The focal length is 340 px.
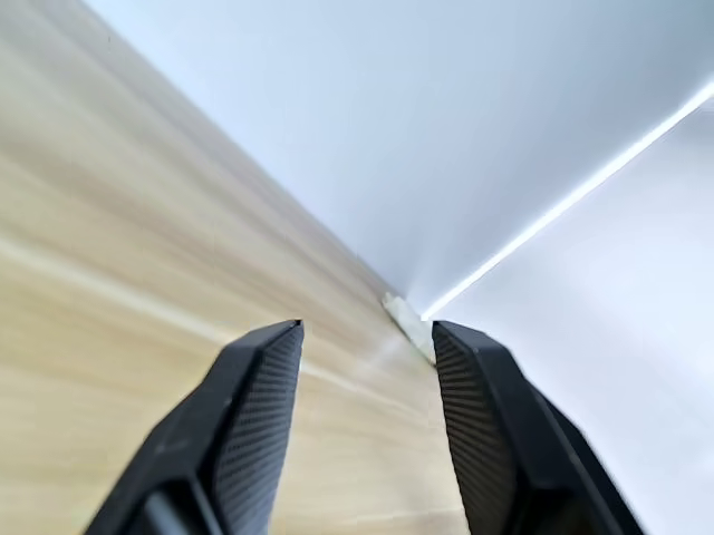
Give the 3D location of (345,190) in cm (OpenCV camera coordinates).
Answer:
(-3.3, -20.4, 67.9)

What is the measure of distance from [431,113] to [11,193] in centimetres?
61.1

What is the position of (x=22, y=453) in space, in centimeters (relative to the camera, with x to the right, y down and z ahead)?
(-11.8, 5.6, 11.5)

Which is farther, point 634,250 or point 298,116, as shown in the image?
point 634,250

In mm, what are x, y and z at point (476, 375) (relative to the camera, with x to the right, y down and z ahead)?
(23, 17, 68)

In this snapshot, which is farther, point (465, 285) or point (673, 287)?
point (465, 285)

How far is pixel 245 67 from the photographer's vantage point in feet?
1.584

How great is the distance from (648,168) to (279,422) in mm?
1090

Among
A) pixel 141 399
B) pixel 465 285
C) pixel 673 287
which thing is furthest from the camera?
pixel 465 285

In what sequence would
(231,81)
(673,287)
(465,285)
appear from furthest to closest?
(465,285) > (673,287) > (231,81)

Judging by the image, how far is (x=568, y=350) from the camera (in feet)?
2.673

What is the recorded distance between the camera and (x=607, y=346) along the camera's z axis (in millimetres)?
773

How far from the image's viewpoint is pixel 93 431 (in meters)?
0.138

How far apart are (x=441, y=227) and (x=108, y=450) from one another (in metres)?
0.781

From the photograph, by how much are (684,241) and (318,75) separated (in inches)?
33.51

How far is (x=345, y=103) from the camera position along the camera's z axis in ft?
1.842

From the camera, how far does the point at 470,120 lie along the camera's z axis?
0.654 metres

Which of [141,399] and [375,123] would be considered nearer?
[141,399]

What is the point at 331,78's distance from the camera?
1.733 ft

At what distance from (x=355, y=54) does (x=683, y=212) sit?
0.806 metres

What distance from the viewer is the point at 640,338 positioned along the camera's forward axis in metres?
0.743

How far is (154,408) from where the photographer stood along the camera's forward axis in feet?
0.543

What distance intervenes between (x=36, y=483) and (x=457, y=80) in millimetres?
704
